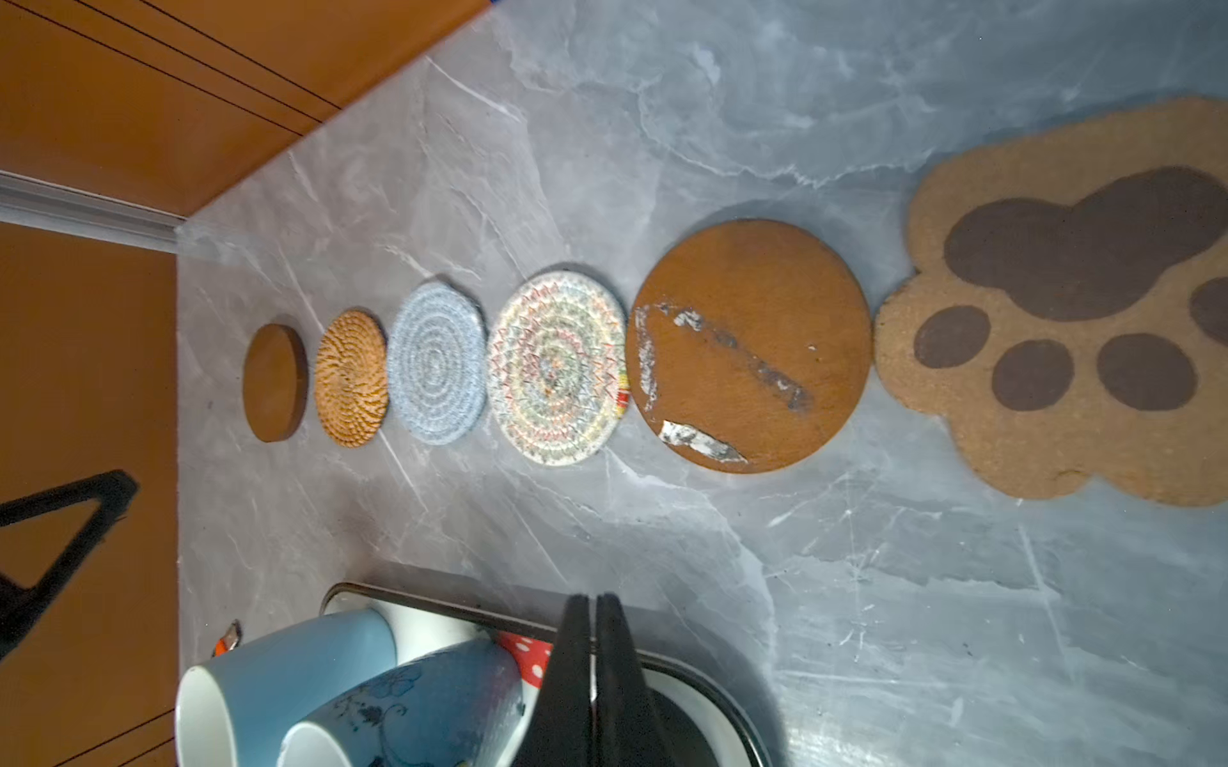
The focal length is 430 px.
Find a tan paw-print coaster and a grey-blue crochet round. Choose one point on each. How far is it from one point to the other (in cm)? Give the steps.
Tan paw-print coaster: at (1055, 328), depth ≈ 14.6 cm
Grey-blue crochet round: at (437, 342), depth ≈ 30.5 cm
Gap in the image plane ≈ 27.1 cm
Depth gap = 30.5 − 14.6 = 15.9 cm
Distance = √(gap in the image plane² + depth gap²) = √(27.1² + 15.9²) = 31.4 cm
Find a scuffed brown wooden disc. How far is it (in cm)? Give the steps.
Location: (748, 328)
Opposite edges: (626, 346), (870, 346)
Size in the image = 870 − 626 = 244 px
True size ≈ 10.7 cm
Distance = focal length × true size ÷ size in the image = 430 × 10.7 ÷ 244 = 18.9 cm
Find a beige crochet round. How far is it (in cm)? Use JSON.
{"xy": [352, 374], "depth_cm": 35.9}
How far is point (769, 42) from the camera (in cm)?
20.3
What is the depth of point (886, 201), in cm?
17.8
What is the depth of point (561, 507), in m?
0.257
